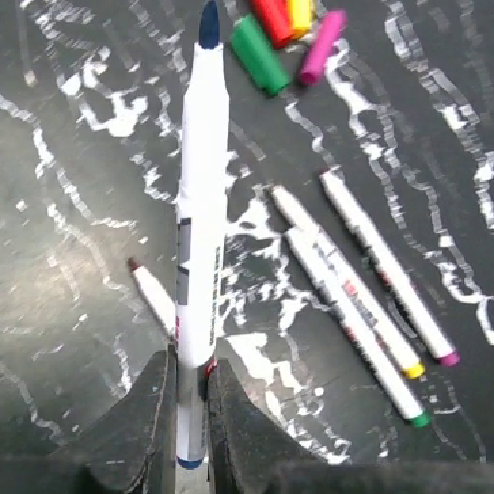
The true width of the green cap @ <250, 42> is 17mm.
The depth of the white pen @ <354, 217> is 290mm.
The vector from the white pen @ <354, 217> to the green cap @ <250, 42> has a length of 108mm.
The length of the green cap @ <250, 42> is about 42mm.
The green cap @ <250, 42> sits 280mm from the camera.
